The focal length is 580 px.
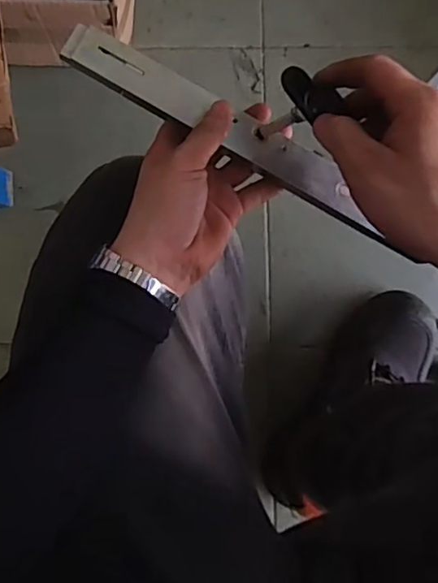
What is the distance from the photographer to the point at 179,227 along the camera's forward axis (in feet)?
1.26

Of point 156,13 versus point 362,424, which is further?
point 156,13

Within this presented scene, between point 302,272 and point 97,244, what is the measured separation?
427 millimetres

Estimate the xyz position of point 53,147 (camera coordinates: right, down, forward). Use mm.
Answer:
(-230, -199, 766)

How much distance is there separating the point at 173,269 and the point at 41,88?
0.47 meters

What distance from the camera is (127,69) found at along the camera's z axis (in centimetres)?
39.8

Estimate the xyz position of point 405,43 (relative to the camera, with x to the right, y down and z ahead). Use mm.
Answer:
(259, -345, 795)

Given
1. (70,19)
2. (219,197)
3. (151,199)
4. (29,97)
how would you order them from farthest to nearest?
(29,97) → (70,19) → (219,197) → (151,199)

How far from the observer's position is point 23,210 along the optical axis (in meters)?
0.77

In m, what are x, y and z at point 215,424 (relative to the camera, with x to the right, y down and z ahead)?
(-0.005, 0.091, 0.449)

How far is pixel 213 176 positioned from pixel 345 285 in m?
0.40

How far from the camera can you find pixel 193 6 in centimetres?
76.4

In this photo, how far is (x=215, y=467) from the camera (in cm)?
44.0

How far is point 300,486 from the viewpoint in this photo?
2.343ft

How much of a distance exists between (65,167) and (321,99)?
1.646 ft

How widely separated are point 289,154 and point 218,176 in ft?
0.18

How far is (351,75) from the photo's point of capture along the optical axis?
350mm

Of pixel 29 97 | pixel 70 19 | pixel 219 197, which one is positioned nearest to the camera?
pixel 219 197

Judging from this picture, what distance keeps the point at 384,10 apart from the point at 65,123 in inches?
18.82

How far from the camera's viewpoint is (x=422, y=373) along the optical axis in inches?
30.42

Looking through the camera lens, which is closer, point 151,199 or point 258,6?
point 151,199

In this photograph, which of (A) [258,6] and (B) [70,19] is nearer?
(B) [70,19]

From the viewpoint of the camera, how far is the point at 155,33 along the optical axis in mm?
756
